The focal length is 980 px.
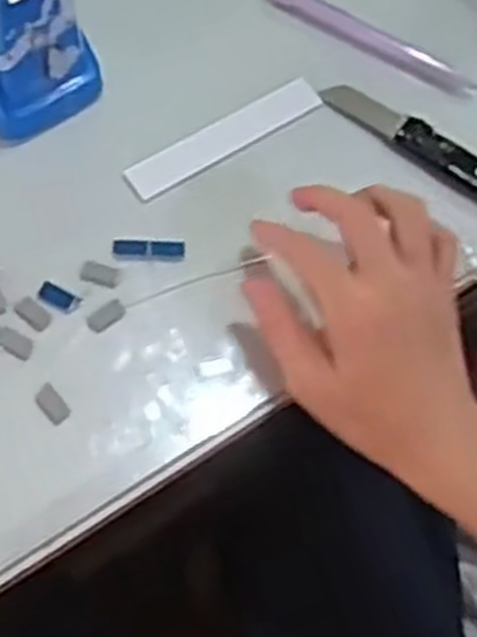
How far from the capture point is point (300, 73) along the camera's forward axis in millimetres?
579

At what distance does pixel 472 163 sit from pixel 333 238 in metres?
0.131

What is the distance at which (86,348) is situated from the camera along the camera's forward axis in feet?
1.653

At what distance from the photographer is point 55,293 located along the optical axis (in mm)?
509

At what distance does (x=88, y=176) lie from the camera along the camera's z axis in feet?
1.767

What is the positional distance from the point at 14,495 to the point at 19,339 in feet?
0.253

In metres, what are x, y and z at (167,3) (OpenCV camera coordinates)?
(-0.044, -0.197, 0.593)

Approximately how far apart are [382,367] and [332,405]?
1.22 inches

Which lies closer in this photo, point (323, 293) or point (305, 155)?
point (323, 293)

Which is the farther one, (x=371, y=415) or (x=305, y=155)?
(x=305, y=155)

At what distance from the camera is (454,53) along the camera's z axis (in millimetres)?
602

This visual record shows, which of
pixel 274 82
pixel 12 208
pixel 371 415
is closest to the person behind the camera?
pixel 371 415

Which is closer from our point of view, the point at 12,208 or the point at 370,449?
the point at 370,449

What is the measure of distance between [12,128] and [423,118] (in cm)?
24.4

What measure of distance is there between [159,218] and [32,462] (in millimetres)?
147

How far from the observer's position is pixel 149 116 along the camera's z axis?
556 millimetres

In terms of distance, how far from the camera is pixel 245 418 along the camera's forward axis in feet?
1.643

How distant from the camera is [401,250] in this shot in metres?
0.481

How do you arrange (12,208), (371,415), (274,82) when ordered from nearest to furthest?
(371,415)
(12,208)
(274,82)

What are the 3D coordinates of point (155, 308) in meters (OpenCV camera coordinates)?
(-0.044, -0.006, 0.514)

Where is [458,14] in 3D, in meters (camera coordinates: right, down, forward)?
(0.141, -0.194, 0.615)

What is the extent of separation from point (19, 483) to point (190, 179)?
0.188m

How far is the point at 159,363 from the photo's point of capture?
20.00 inches
